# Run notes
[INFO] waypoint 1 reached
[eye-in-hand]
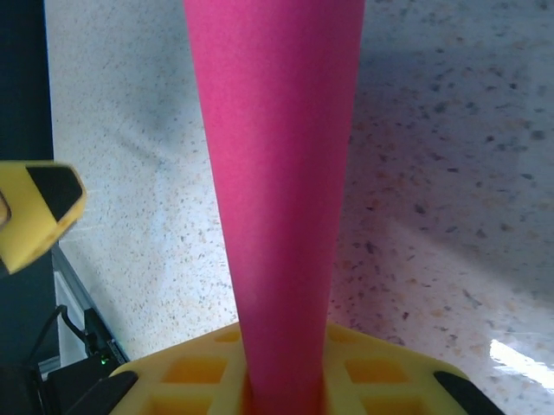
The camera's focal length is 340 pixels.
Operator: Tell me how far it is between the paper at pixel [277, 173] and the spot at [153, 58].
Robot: 24.1 centimeters
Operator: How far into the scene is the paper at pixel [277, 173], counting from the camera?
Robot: 5.2 centimeters
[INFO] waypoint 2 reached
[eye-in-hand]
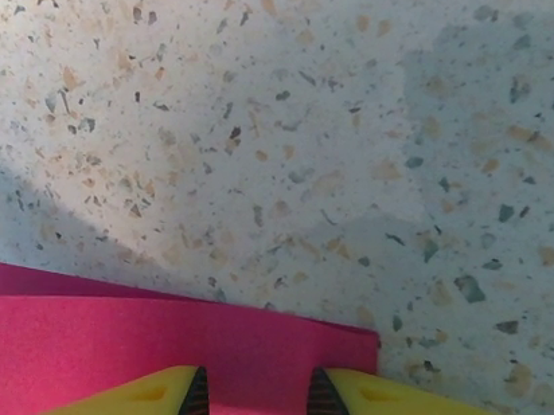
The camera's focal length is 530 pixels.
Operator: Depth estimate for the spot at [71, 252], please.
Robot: 10.7 centimeters
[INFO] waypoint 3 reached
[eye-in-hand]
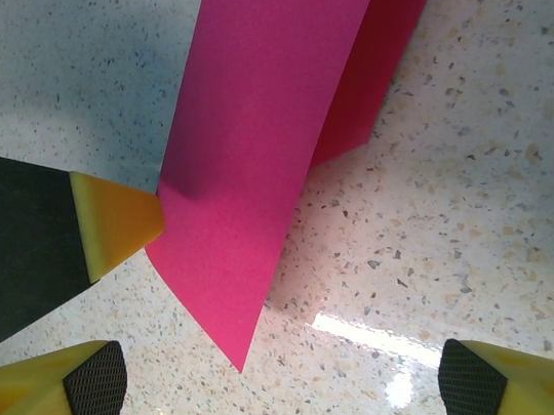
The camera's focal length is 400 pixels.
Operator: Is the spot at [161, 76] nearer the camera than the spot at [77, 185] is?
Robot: no
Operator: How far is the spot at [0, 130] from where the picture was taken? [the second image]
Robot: 10.8 centimeters
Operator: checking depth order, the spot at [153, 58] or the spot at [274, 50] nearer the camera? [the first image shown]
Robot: the spot at [274, 50]
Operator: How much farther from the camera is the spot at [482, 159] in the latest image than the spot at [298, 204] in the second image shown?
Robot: 3.4 centimeters
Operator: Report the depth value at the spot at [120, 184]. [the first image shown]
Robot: 32.6 centimeters
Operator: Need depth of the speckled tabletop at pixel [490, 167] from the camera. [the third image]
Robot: 12.1 centimeters
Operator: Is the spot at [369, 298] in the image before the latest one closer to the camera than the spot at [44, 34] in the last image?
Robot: yes
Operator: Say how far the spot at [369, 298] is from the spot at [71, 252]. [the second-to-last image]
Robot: 6.1 centimeters
